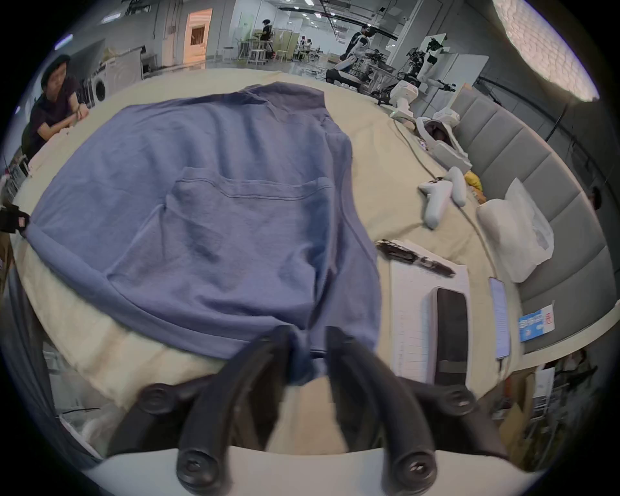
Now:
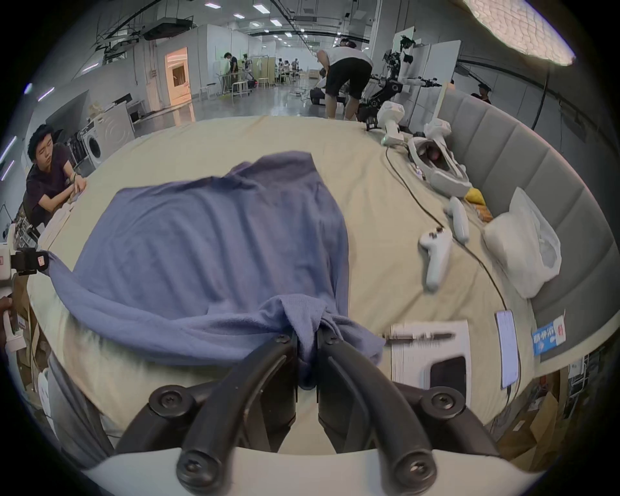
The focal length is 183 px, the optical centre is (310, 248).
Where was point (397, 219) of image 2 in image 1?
[398, 163]
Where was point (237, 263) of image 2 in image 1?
[233, 151]
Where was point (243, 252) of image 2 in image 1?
[242, 144]
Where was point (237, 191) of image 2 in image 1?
[247, 105]
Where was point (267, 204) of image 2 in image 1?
[274, 119]
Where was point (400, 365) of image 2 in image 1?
[401, 286]
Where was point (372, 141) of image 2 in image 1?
[381, 112]
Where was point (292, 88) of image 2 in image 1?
[309, 66]
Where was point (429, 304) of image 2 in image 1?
[428, 237]
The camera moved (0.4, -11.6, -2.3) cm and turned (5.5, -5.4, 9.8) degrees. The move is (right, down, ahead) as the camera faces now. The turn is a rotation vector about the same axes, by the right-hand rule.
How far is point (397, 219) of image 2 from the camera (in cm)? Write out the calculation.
Match in image 1: (398, 163)
Lens distortion: too large to triangulate
Estimated depth ≈ 34.9 cm
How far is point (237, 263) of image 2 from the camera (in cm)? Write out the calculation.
Match in image 1: (233, 151)
Lens distortion: too large to triangulate
Estimated depth ≈ 26.0 cm
